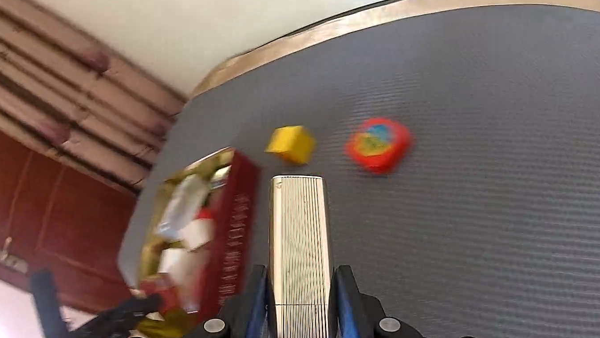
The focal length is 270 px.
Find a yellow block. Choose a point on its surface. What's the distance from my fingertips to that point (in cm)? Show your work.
Where the fingertips would meet: pixel (303, 278), depth ~ 12.9 cm
Yellow block: pixel (292, 143), depth ~ 26.8 cm
Forward = object depth - fingertip depth = 26.8 - 12.9 = 13.9 cm
Right of the fingertips ~ -1.0 cm
Down from the fingertips ~ -9.6 cm
Distance = sqrt(forward**2 + right**2 + down**2) = sqrt(13.9**2 + (-1.0)**2 + (-9.6)**2) = 16.9 cm
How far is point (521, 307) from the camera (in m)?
0.117
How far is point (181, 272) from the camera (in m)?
0.304
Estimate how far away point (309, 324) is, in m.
0.093
